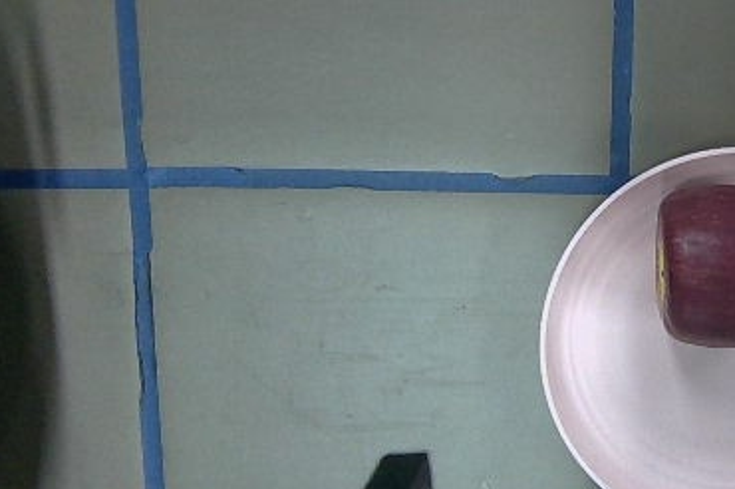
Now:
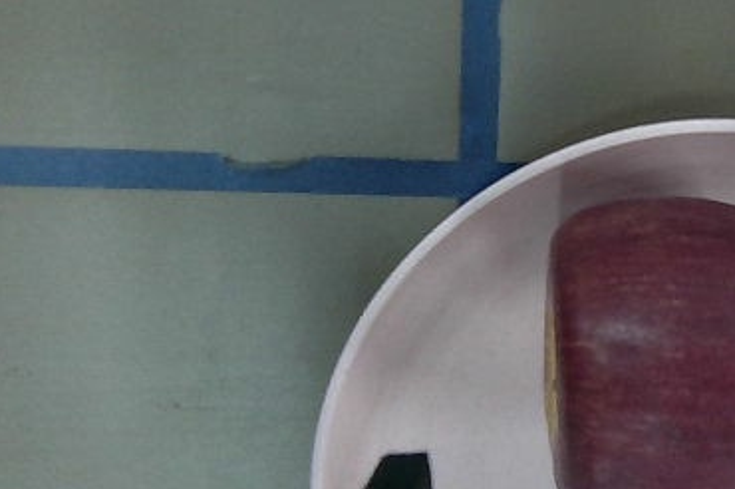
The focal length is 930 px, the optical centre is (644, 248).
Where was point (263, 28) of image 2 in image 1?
[516, 111]
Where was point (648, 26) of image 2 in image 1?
[705, 105]
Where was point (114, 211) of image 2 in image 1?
[439, 203]
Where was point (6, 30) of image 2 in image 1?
[397, 115]
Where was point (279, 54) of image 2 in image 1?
[523, 123]
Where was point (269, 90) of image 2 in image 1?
[517, 141]
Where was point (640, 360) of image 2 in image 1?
[702, 247]
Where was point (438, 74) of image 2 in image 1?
[600, 131]
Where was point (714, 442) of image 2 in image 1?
out of view
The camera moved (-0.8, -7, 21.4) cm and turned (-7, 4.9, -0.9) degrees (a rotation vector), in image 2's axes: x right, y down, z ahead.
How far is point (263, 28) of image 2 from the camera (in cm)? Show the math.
Same point in image 1: (516, 111)
Lens distortion: small
With the camera's turn undone = (516, 111) rotated by (7, -4.9, 0.9) degrees = (432, -14)
Disparity in x = 432 - 263 = 169 px
Pixels from centre = 432 - 644 = -212 px
Depth = (focal length * move right - pixels from centre * move ahead) / disparity = (930 * (-0.8) - (-212) * 21.4) / 169 = (-744 - (-4536.8)) / 169 = 3792.8 / 169 = 22.4 cm
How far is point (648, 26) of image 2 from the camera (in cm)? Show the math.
Same point in image 1: (705, 105)
Lens distortion: small
With the camera's turn undone = (705, 105) rotated by (7, -4.9, 0.9) degrees = (629, -13)
Disparity in y = -13 - 26 = -39 px
Pixels from centre = -13 - 248 = -261 px
Depth = (focal length * move down - pixels from centre * move ahead) / disparity = (930 * (-7) - (-261) * 21.4) / (-39) = (-6510 - (-5585.4)) / (-39) = -924.6 / (-39) = 23.7 cm
